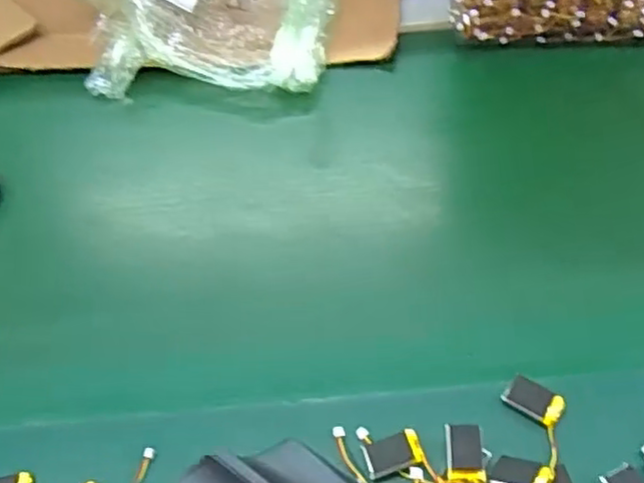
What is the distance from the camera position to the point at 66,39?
708 mm

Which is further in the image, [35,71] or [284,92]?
[35,71]

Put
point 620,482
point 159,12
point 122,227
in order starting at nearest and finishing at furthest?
1. point 620,482
2. point 122,227
3. point 159,12

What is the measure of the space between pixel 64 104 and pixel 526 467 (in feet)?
1.72

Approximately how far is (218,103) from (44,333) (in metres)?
0.27

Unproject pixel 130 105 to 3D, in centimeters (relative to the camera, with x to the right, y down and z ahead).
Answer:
(-18.3, -13.0, 64.7)

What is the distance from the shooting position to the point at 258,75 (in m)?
0.62

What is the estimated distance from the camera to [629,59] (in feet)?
2.06

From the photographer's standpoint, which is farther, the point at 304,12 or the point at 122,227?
the point at 304,12

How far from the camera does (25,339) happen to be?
612 mm

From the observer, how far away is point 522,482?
356 mm

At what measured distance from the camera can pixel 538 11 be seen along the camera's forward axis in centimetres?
61.8

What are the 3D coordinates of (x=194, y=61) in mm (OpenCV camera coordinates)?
(-120, -170, 635)

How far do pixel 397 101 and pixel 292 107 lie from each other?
0.10 metres

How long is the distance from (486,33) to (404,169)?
176 millimetres

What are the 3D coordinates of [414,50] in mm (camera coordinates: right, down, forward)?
(91, -188, 652)

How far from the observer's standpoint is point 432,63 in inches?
25.53

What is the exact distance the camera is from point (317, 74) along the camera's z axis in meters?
0.62

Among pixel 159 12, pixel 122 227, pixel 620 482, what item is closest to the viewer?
pixel 620 482

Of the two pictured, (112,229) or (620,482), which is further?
(112,229)

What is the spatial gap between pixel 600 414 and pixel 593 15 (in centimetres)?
39.4

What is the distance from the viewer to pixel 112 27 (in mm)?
668

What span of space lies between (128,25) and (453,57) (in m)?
0.32
